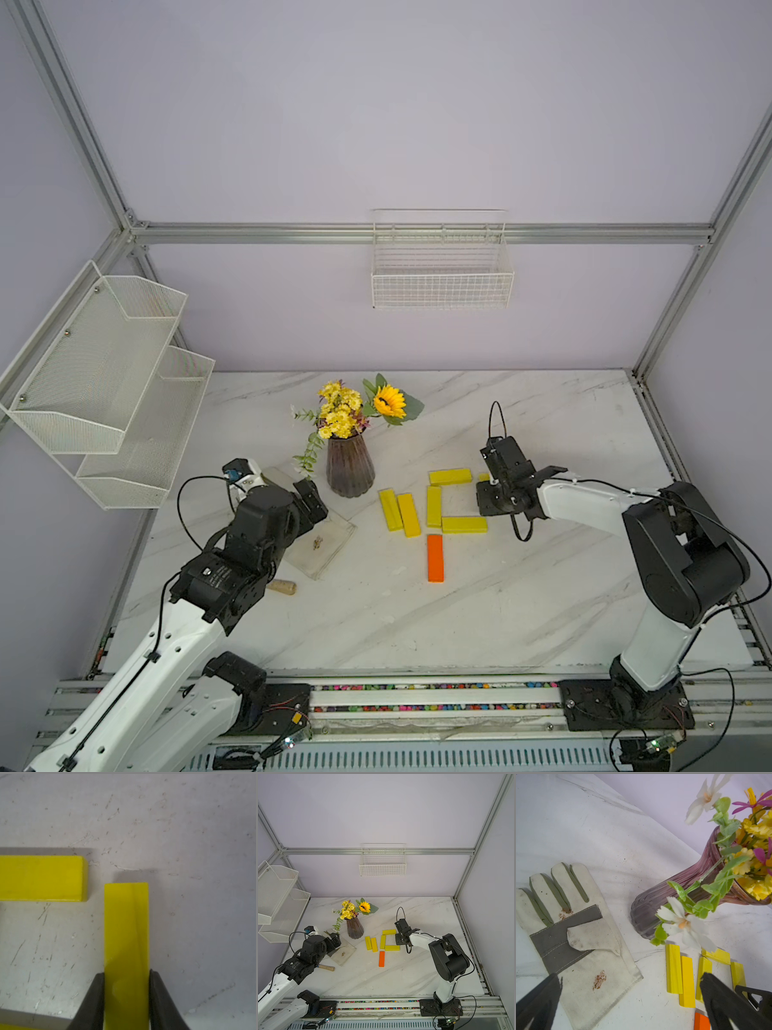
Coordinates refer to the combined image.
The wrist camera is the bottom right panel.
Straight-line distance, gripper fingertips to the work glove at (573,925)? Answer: 198 mm
